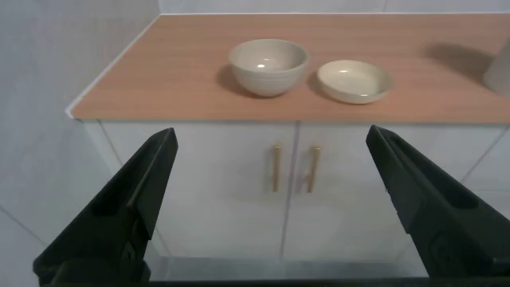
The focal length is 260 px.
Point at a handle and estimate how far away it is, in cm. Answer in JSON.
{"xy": [315, 150], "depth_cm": 52.6}
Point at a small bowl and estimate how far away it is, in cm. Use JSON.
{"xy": [268, 60], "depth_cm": 53.3}
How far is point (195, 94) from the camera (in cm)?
50.0
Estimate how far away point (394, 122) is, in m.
0.487
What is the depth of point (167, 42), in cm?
70.0
